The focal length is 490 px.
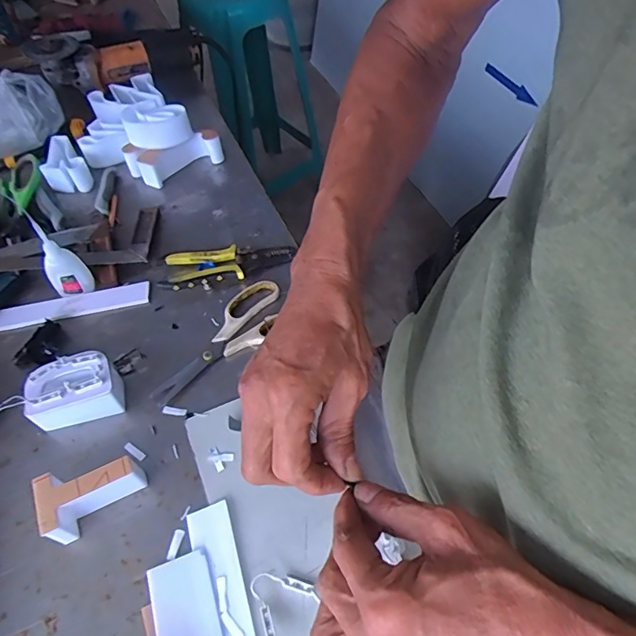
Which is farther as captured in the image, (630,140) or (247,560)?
(247,560)

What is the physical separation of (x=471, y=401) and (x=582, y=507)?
70 mm

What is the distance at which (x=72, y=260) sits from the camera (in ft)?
1.894

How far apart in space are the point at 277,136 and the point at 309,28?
2.478 ft

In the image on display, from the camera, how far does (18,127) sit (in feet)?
2.348

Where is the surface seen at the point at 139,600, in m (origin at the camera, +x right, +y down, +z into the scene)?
(-0.151, 0.239, 0.414)

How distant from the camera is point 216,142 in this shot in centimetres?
73.3

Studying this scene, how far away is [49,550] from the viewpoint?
1.437ft

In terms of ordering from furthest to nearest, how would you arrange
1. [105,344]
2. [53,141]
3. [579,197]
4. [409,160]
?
1. [53,141]
2. [105,344]
3. [409,160]
4. [579,197]

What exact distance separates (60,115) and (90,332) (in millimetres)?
408

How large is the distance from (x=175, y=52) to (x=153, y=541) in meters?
0.844

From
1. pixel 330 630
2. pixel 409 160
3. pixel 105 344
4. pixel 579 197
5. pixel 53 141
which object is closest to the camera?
pixel 579 197

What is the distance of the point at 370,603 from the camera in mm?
217

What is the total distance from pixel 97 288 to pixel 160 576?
1.141 ft

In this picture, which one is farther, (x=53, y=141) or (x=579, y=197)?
(x=53, y=141)

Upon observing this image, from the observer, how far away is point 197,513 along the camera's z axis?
444 mm

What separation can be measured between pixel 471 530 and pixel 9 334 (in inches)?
22.10

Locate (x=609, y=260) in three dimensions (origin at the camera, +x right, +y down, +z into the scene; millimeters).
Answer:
(127, -25, 212)

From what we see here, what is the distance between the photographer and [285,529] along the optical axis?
0.436 m

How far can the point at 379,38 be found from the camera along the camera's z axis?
1.222 feet

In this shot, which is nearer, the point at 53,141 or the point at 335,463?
the point at 335,463

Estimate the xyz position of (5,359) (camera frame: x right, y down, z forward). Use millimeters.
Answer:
(-356, 47, 557)

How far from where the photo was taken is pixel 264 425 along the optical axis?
0.919 ft
